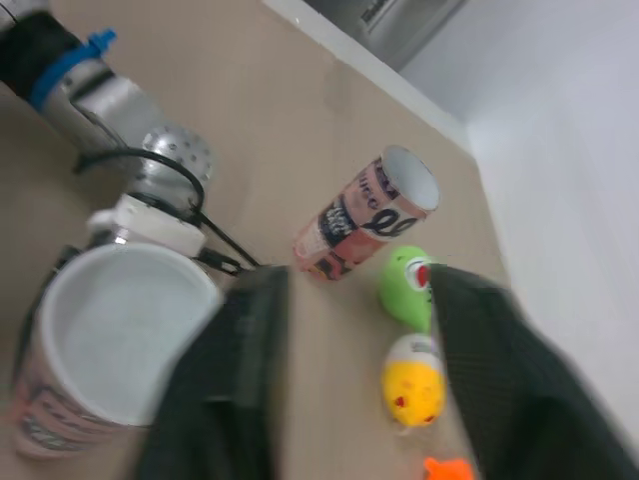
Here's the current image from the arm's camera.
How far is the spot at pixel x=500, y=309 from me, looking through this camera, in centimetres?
7.5 cm
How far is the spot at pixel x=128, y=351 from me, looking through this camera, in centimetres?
14.6 cm
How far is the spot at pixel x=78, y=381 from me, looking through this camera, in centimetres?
13.3 cm
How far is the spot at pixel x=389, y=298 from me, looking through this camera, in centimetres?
44.5 cm
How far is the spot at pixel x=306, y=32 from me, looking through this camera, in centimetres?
67.2 cm
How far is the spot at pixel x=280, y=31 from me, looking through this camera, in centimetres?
61.9 cm
